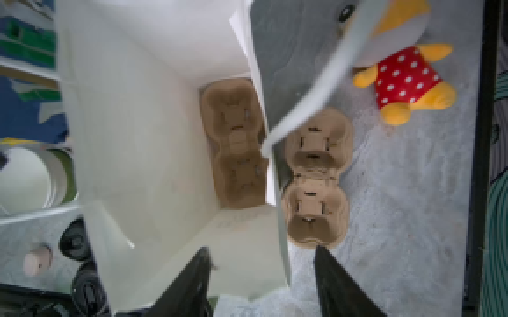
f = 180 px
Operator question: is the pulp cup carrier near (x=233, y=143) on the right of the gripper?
no
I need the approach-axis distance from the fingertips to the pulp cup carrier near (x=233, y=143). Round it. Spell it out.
twenty-four centimetres
